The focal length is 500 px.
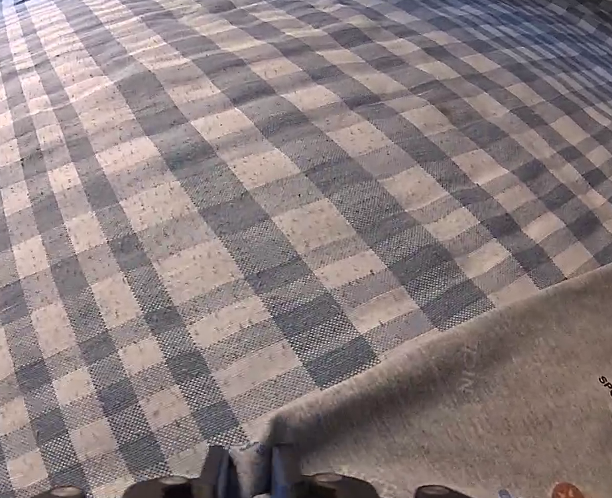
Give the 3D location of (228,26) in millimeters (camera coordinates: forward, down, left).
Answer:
(406, -201, 63)

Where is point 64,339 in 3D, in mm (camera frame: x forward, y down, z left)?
(188, 36, 102)

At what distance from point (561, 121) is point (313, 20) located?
9.15 inches

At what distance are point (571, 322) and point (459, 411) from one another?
0.281 ft

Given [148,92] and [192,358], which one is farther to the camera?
[148,92]

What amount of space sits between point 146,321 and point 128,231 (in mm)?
56

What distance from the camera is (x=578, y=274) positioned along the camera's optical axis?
24.0 cm

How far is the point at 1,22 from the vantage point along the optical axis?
0.448 metres

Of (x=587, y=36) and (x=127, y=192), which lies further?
(x=587, y=36)

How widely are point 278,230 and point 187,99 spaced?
13.6 centimetres

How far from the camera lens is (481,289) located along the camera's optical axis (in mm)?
224

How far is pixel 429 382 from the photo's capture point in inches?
7.21

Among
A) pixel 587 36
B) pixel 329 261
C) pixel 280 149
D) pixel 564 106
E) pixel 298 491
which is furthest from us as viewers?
pixel 587 36

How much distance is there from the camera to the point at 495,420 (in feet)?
0.586

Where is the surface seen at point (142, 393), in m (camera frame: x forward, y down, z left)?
(0.175, 0.054, 0.062)

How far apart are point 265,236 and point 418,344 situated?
0.087 meters

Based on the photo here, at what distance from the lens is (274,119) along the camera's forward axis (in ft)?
0.992

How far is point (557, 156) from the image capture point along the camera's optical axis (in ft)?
1.037

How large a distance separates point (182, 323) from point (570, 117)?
35.0cm

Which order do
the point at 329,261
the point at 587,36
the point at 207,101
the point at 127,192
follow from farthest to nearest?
the point at 587,36 > the point at 207,101 > the point at 127,192 > the point at 329,261

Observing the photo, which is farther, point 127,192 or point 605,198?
point 605,198

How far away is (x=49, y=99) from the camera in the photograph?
1.039 feet

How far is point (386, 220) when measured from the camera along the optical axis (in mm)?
248
